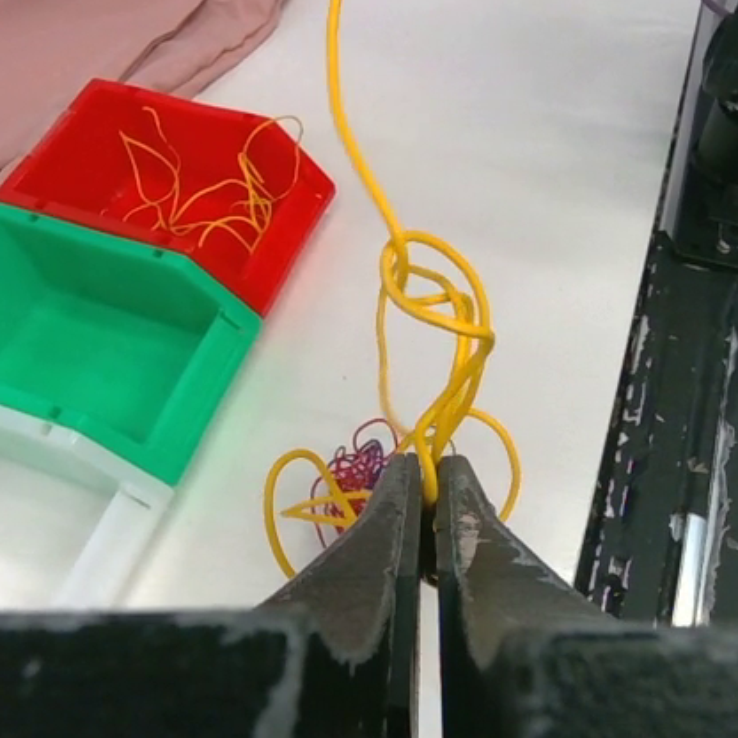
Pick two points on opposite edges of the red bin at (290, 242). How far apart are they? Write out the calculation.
Actual span: about 18.3 cm
Opposite edges: (55, 125), (309, 236)
Span in the image = sqrt((309 - 55)^2 + (236 - 125)^2) = 277 px
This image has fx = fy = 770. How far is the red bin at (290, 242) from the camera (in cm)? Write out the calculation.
Depth = focal length * actual span / span in the image = 770 * 18.3 / 277 = 50.9 cm
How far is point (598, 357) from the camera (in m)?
0.510
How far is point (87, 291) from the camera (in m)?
0.517
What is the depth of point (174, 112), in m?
0.521
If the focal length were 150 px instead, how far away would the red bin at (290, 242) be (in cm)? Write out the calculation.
Depth = focal length * actual span / span in the image = 150 * 18.3 / 277 = 9.9 cm
